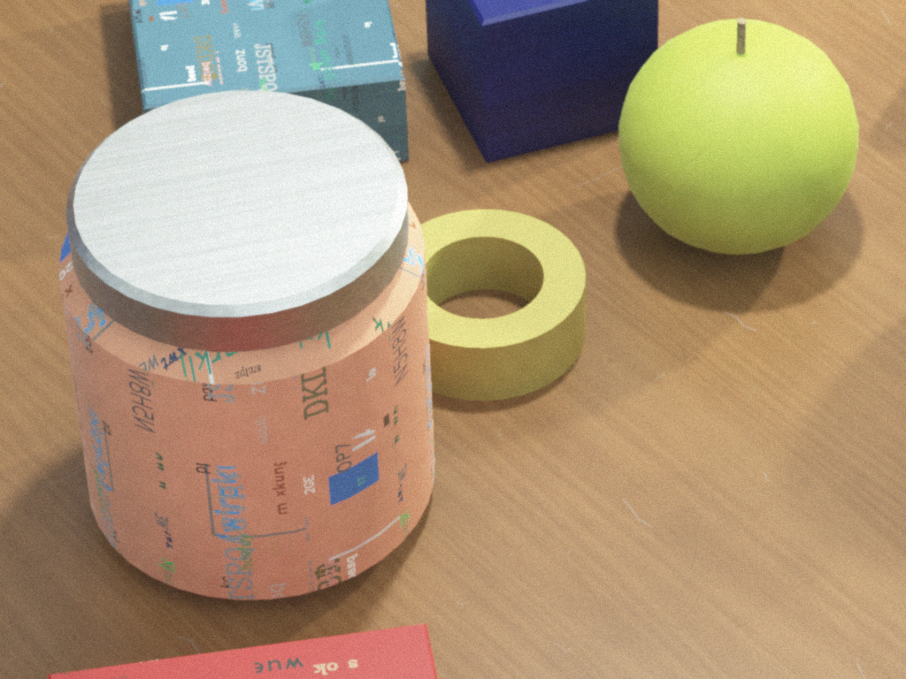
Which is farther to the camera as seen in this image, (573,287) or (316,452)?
(573,287)

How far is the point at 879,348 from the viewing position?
3.238 ft

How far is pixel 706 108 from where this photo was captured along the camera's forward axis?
97.7 cm

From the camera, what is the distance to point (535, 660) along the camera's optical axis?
0.911 meters

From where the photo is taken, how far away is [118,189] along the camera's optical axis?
0.890 m

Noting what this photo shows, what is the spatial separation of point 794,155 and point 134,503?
19.8 centimetres

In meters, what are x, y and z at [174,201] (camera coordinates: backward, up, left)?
(-0.887, 0.033, 0.065)

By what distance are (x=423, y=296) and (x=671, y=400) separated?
0.101 m

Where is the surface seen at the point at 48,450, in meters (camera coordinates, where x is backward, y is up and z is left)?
(-0.969, -0.029, 0.104)

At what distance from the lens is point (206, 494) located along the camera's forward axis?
2.941 ft

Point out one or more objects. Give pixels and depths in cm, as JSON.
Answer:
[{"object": "jar", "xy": [249, 344], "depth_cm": 86.6}]

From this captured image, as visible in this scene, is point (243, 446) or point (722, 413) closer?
point (243, 446)

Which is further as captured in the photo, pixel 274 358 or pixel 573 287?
pixel 573 287

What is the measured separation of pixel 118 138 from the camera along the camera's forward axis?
904 mm

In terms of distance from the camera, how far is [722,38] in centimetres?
99.0

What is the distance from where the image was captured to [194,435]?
883 millimetres

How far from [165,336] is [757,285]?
0.202m

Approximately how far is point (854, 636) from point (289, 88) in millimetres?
227
